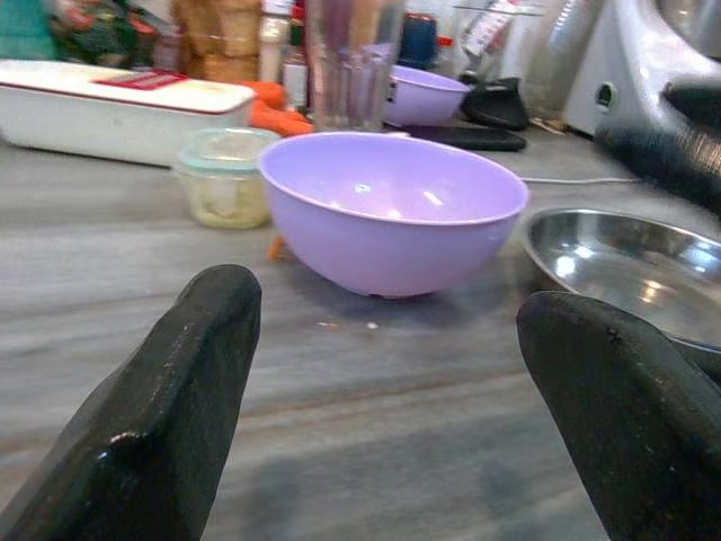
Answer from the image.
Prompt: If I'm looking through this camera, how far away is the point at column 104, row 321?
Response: 20.1 cm

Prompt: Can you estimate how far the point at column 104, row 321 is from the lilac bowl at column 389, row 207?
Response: 17.4 cm

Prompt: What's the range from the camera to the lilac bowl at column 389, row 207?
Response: 29.5 cm

